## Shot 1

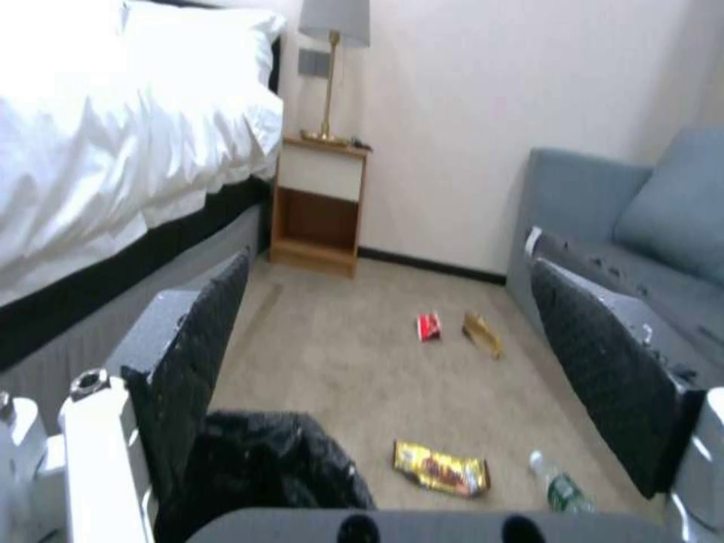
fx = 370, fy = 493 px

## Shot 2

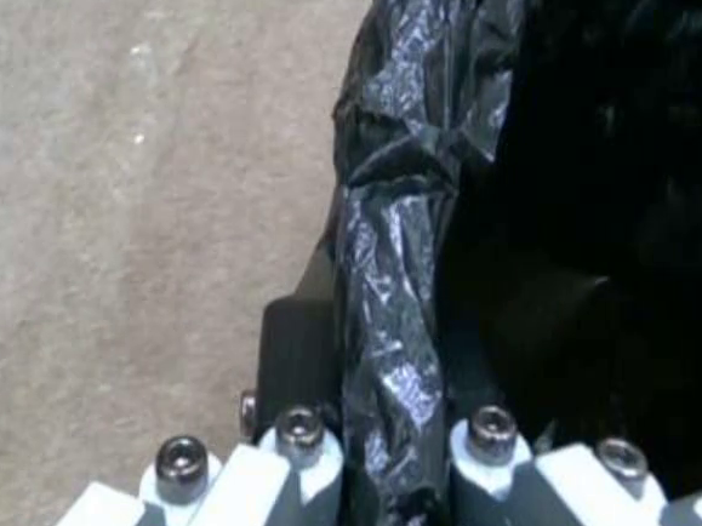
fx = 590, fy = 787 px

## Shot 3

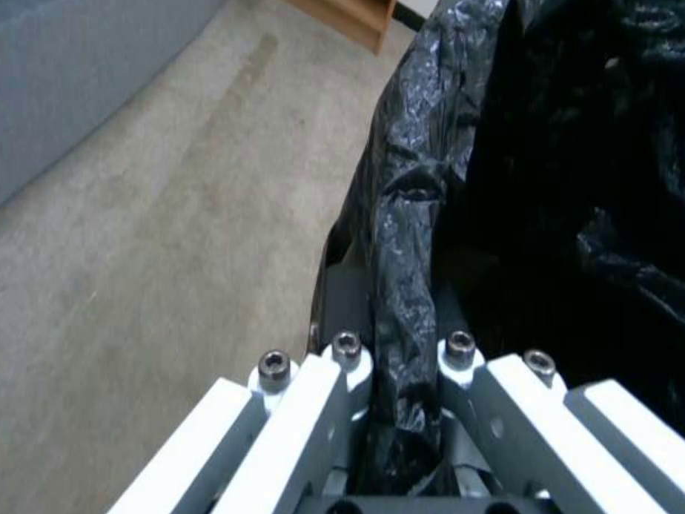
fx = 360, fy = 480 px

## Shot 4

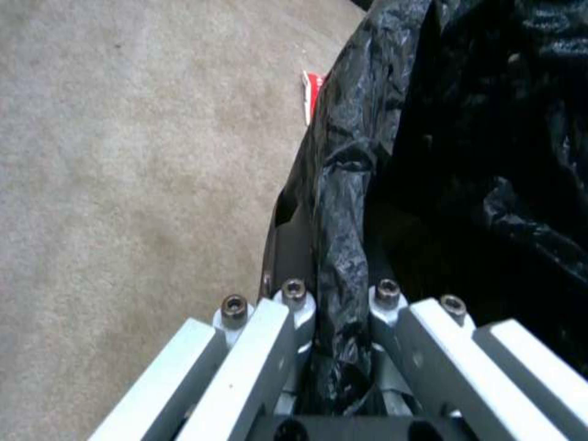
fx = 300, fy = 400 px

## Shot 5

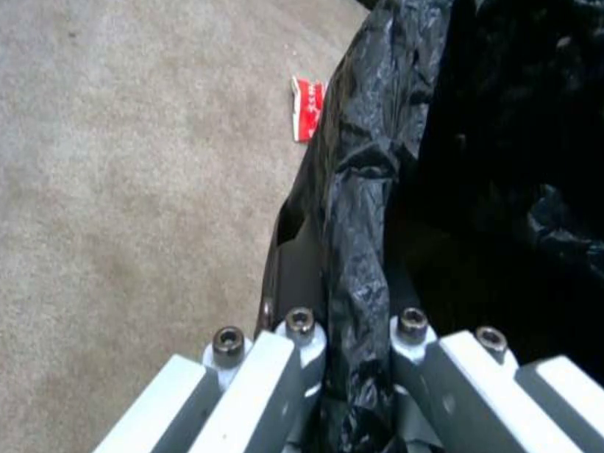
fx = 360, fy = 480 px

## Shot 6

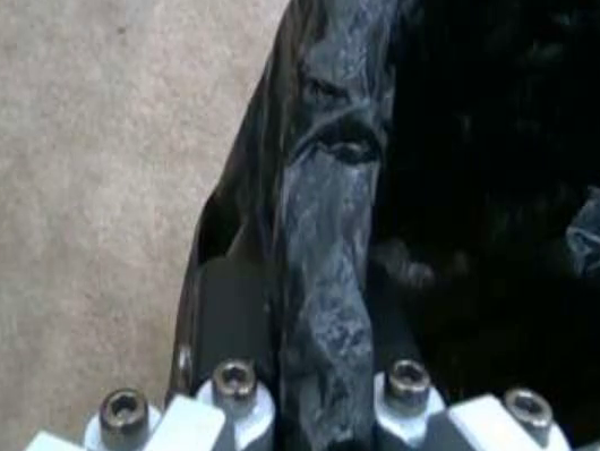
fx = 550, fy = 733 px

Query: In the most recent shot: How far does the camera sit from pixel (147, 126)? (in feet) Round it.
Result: around 2 ft
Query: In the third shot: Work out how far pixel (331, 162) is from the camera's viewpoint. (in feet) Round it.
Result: around 3 ft
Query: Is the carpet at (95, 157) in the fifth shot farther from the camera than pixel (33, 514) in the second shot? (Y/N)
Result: Y
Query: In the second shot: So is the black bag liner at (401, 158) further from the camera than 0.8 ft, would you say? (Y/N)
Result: N
